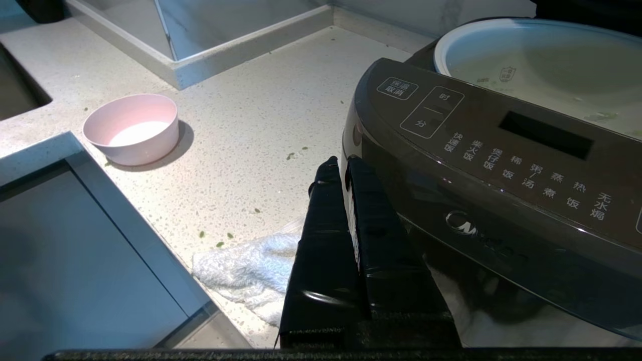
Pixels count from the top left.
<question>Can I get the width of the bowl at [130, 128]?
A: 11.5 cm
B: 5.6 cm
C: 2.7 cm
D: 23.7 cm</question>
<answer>A</answer>
